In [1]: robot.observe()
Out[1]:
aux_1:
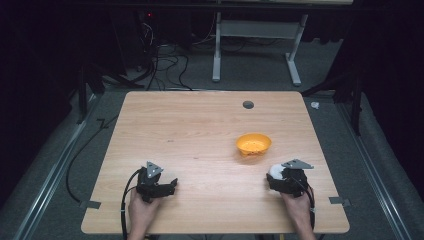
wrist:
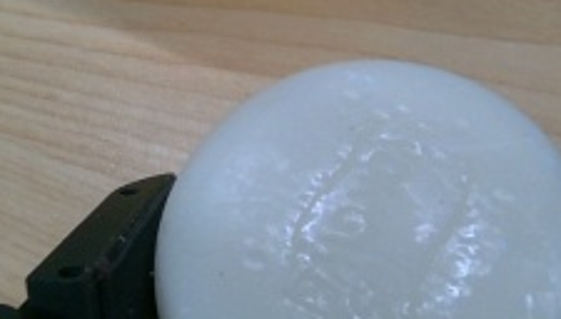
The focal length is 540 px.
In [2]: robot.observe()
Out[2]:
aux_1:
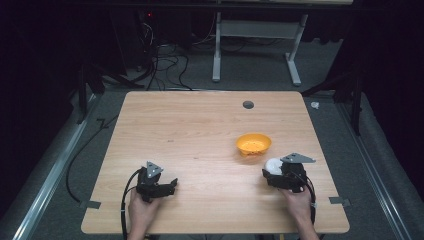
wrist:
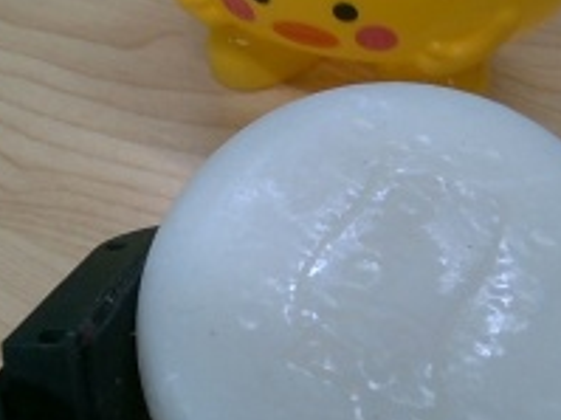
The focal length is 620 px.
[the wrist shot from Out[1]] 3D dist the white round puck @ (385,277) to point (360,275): 0.003 m
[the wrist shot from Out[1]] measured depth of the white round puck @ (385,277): 0.066 m
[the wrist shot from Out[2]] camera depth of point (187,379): 0.069 m
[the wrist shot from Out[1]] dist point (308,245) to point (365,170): 0.013 m
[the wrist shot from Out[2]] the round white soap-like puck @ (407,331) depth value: 0.066 m
